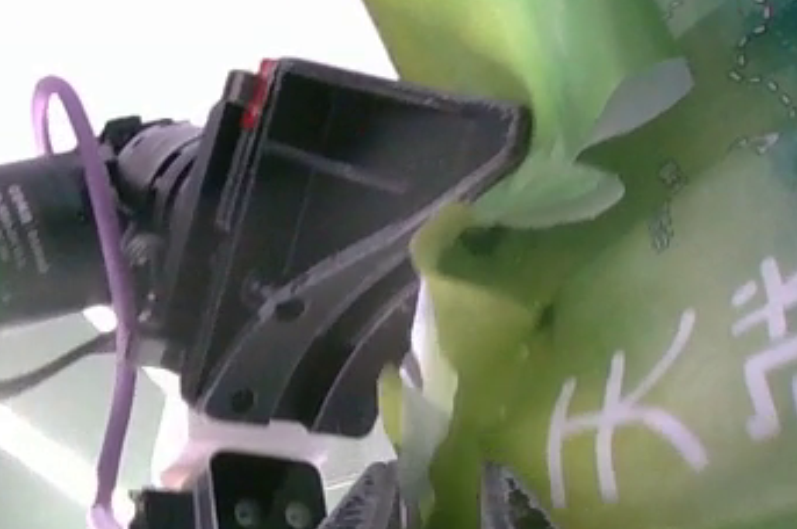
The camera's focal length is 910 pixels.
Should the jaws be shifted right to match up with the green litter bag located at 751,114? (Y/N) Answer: Y
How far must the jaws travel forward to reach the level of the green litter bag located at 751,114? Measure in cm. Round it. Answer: About 5 centimetres
